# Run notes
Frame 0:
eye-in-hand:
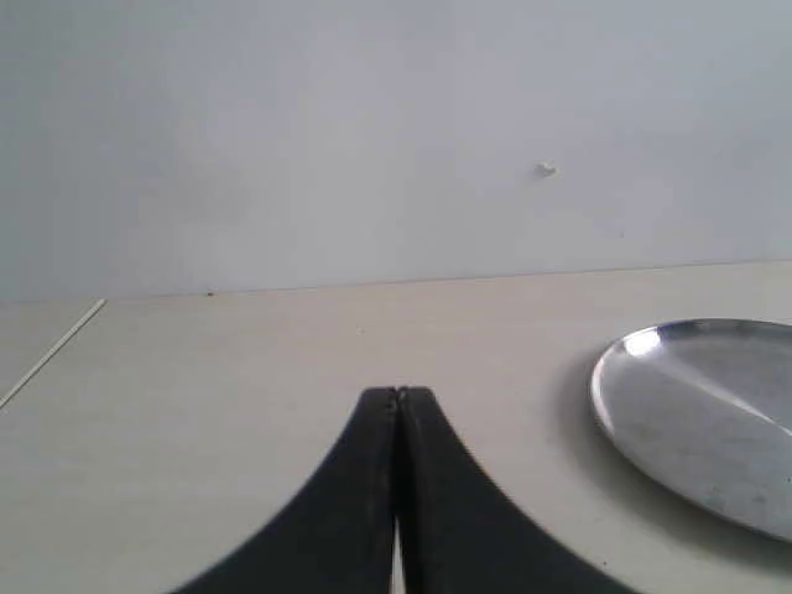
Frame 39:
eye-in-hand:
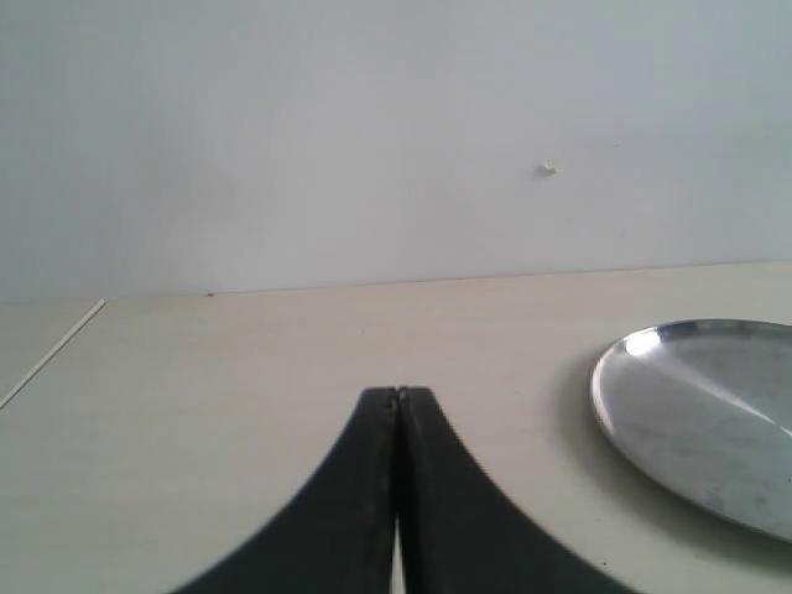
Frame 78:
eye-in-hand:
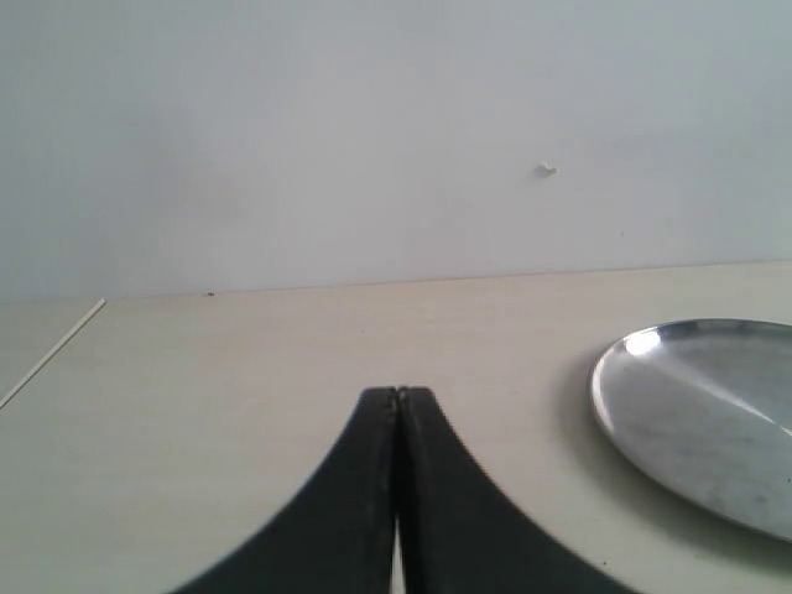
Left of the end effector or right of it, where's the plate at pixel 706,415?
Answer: right
